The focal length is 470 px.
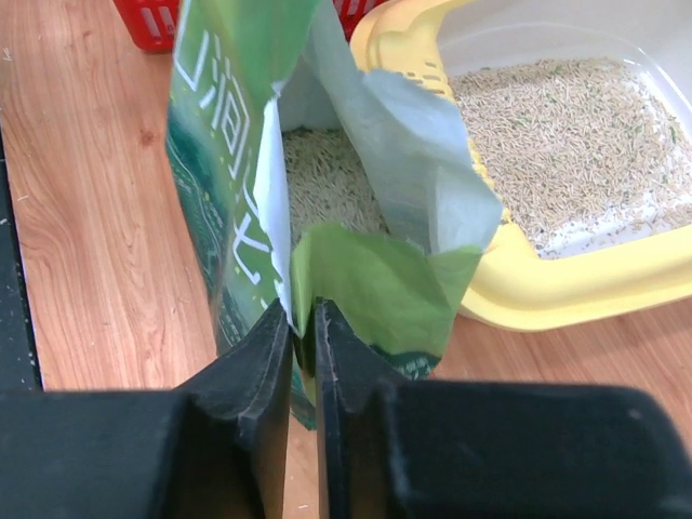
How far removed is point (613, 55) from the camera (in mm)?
504

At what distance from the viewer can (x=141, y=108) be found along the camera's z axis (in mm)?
395

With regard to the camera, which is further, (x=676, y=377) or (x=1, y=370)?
(x=676, y=377)

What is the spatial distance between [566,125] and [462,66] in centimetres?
11.2

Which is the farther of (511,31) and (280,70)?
(511,31)

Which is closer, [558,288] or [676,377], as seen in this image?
[558,288]

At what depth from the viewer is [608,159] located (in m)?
0.450

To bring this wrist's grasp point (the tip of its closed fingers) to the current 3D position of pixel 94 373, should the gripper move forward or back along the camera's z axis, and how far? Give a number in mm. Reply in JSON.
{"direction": "forward", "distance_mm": 168}

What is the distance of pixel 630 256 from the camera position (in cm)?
29.0

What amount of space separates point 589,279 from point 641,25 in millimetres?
334

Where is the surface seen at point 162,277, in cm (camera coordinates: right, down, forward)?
(-14.2, 1.4, 34.8)

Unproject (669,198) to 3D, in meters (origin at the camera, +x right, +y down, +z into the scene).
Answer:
(0.295, -0.056, 0.452)

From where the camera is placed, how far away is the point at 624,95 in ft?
1.601

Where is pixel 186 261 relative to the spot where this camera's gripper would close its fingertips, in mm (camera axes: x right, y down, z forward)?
(-105, -16, 208)

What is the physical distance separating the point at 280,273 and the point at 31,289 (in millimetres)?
302

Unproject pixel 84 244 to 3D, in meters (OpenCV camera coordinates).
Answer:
(-0.205, -0.012, 0.346)

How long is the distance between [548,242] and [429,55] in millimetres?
187

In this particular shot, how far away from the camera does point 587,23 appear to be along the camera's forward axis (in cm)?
47.5

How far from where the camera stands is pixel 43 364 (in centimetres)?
31.1

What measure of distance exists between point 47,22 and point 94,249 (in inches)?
9.54

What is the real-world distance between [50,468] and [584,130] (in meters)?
0.507

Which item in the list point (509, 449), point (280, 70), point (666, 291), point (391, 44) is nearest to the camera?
point (509, 449)

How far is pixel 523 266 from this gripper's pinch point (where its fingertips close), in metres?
0.188

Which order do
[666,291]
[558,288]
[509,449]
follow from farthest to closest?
[666,291] > [558,288] > [509,449]

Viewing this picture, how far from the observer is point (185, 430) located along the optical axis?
0.039m

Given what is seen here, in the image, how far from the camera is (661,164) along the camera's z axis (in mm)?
463

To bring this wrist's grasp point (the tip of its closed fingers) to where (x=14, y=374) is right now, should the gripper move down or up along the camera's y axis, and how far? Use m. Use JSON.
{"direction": "down", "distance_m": 0.064}
